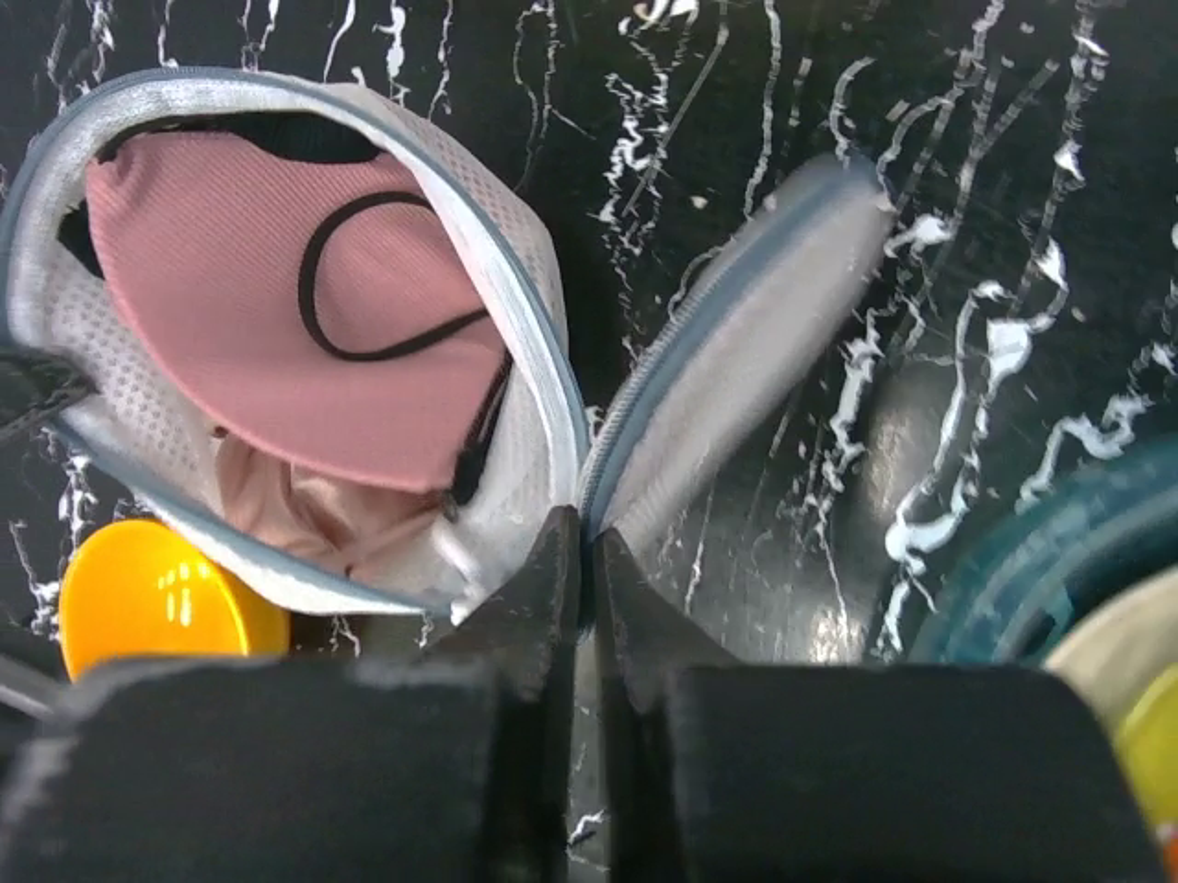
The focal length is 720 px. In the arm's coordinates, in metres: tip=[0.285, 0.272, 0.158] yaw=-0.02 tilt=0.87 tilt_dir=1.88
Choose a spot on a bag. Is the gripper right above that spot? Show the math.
Bag: at (656, 433)
Going straight down, the gripper lands at: (721, 476)
Error right in the picture ≈ 0.015 m (measured parallel to the ground, though from here the point appears left of the landing spot)
Error up in the picture ≈ 0.022 m
Picture right, in the arm's axes = (cos(yaw), sin(yaw)) = (cos(-0.02), sin(-0.02)) = (1.000, -0.020)
Picture up, in the arm's axes = (-sin(yaw), cos(yaw)) = (0.020, 1.000)
Move = error right × picture right + error up × picture up = 0.015 × (1.000, -0.020) + 0.022 × (0.020, 1.000) = (0.015, 0.022) m
New position = tip + move = (0.285, 0.272) + (0.015, 0.022) = (0.300, 0.294) m
Length of the move = √(0.015² + 0.022²) = 0.027 m
Lined up (within 0.02 m)? 0.027 ≥ 0.02, so no
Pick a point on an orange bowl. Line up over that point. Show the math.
Orange bowl: at (144, 593)
Going straight down, the gripper lands at: (721, 476)
Error right in the picture ≈ -0.272 m
Error up in the picture ≈ -0.061 m
Picture right, in the arm's axes = (cos(yaw), sin(yaw)) = (cos(-0.02), sin(-0.02)) = (1.000, -0.020)
Picture up, in the arm's axes = (-sin(yaw), cos(yaw)) = (0.020, 1.000)
Move = error right × picture right + error up × picture up = -0.272 × (1.000, -0.020) + (-0.061) × (0.020, 1.000) = (-0.273, -0.056) m
New position = tip + move = (0.285, 0.272) + (-0.273, -0.056) = (0.012, 0.216) m
Length of the move = √((-0.273)² + (-0.056)²) = 0.279 m
Lined up already (within 0.02 m)? 0.279 ≥ 0.02, so no
